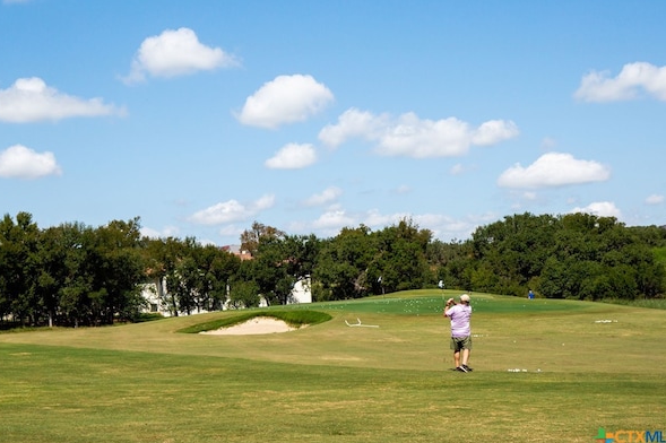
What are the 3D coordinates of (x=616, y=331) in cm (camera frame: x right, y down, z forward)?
(1405, 546, 4029)

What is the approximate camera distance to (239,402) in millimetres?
16855

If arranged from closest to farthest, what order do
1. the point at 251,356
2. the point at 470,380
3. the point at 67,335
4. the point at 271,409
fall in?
1. the point at 271,409
2. the point at 470,380
3. the point at 251,356
4. the point at 67,335

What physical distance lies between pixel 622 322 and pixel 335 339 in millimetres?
16241

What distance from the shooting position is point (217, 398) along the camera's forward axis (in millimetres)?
17680

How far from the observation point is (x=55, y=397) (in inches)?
734

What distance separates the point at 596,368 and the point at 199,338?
22.5 meters

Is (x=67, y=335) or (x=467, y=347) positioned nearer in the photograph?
(x=467, y=347)

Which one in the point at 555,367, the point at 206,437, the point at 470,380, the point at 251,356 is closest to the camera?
the point at 206,437

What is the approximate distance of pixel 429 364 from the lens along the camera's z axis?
2732 cm

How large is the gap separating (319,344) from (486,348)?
8203 millimetres

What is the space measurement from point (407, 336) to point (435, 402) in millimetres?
24297

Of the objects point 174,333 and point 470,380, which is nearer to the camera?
point 470,380

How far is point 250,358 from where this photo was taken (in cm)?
2980

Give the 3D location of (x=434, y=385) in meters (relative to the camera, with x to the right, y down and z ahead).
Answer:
(2.46, 3.98, 19.67)

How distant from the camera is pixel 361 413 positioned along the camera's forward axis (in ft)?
49.3

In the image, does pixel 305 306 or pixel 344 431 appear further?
pixel 305 306

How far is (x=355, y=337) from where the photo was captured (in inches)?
1578

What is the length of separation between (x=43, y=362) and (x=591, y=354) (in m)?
19.9

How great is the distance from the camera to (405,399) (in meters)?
17.0

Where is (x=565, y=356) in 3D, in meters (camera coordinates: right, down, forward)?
(8.51, 4.94, 29.74)

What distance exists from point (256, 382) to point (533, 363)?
1092 centimetres

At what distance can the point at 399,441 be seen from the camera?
473 inches
